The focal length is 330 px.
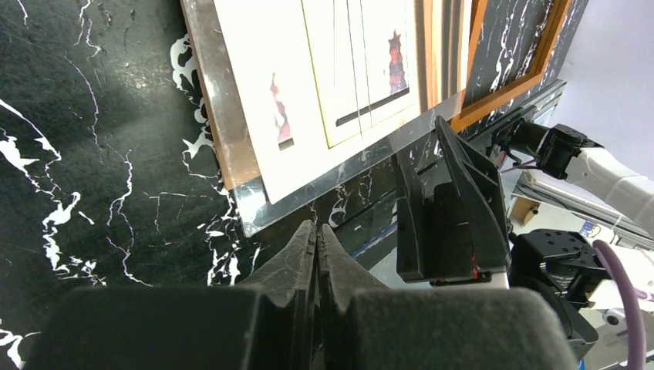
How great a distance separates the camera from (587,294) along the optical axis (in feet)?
1.10

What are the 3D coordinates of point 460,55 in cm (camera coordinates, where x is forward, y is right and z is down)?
(35.1, 14.7, -14.1)

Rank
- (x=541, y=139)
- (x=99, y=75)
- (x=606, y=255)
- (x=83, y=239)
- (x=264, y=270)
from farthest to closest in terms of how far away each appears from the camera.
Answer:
(x=541, y=139)
(x=606, y=255)
(x=83, y=239)
(x=99, y=75)
(x=264, y=270)

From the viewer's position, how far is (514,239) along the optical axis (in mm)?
364

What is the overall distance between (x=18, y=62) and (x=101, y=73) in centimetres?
3.0

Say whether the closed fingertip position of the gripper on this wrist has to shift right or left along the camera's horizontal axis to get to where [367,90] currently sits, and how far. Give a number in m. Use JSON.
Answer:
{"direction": "right", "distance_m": 0.037}

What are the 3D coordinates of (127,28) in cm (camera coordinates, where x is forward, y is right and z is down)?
(16.1, -9.4, -7.8)

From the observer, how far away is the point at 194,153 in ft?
0.70

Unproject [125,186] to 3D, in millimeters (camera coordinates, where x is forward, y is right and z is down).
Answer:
(194, -115, -1)

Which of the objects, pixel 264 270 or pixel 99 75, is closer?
pixel 264 270

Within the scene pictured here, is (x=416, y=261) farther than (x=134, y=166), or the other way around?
(x=416, y=261)

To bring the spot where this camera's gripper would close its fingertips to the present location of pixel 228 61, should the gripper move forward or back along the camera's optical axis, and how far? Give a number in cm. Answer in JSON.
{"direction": "forward", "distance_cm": 4.4}

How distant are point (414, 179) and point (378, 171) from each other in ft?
0.29

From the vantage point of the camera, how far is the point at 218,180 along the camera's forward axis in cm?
23.8

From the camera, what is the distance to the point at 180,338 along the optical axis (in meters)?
0.03

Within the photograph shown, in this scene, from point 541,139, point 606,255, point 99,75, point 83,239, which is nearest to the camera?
point 99,75

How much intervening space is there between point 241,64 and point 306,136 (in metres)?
0.06

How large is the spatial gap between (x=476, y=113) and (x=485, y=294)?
1.606ft

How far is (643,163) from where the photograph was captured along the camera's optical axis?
2.540ft

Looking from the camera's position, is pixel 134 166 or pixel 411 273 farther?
pixel 411 273

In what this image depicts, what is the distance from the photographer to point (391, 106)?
0.28 meters

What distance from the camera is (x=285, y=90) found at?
208 mm

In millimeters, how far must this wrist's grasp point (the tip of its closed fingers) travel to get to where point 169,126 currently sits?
113

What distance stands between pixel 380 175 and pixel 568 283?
0.722 ft

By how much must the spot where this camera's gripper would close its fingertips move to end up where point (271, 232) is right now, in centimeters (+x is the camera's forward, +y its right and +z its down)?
(15.4, -4.2, 2.2)

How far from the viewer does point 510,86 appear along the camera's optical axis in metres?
0.55

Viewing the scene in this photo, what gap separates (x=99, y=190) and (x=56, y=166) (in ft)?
0.08
